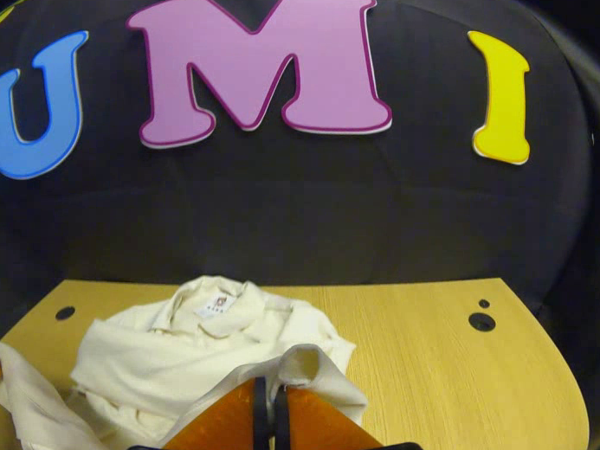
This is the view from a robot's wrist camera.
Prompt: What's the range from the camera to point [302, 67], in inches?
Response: about 12.2 in

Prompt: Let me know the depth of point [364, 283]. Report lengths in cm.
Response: about 51.3 cm

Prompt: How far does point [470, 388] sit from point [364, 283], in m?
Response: about 0.302 m

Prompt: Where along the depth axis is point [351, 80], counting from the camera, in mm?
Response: about 321 mm

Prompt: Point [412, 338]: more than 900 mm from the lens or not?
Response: no

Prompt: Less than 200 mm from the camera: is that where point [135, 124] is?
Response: no

